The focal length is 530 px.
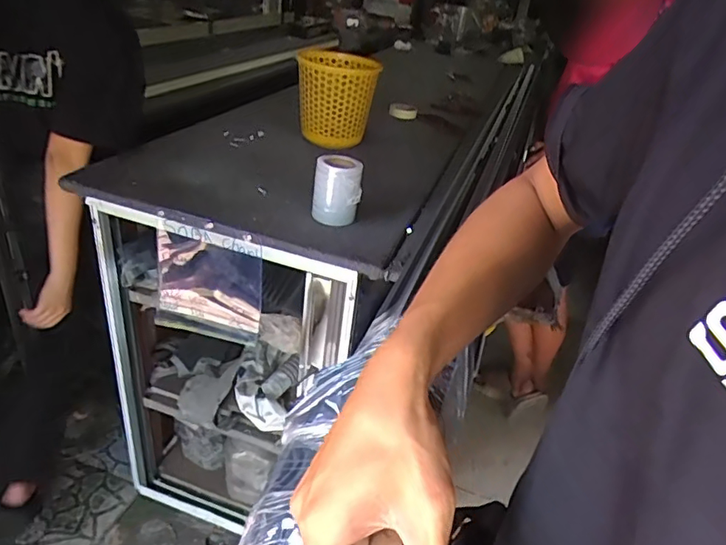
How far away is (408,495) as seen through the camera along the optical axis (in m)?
0.261

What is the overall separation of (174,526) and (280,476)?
4.219 ft

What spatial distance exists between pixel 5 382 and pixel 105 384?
302mm

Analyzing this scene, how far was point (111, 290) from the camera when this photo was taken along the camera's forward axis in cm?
105.9

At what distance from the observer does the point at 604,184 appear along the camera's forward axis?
34.3 cm

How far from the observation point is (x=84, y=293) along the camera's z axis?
153.0cm

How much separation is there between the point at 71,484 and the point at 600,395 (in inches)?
64.67

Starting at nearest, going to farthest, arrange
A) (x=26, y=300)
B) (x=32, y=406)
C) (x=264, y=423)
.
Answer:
(x=264, y=423) → (x=26, y=300) → (x=32, y=406)

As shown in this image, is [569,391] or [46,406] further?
[46,406]

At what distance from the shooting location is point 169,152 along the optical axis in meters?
1.126

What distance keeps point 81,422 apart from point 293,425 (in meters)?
1.513

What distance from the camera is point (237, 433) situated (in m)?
1.200

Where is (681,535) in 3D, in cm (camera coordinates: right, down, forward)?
(13.3, 11.0, 22.0)

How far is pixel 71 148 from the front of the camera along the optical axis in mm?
917

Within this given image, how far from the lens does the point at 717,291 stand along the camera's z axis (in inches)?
8.29

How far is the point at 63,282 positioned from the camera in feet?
3.366

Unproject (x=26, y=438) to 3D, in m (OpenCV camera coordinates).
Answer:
(-1.055, 0.520, 1.657)

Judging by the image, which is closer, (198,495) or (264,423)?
(264,423)

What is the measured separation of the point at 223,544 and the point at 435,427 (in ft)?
4.604

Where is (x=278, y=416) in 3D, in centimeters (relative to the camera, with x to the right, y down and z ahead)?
(-18.4, 31.3, 115.0)

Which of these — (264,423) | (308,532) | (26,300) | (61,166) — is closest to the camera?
(308,532)

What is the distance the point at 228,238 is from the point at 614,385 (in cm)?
70.7

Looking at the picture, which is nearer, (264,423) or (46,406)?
(264,423)
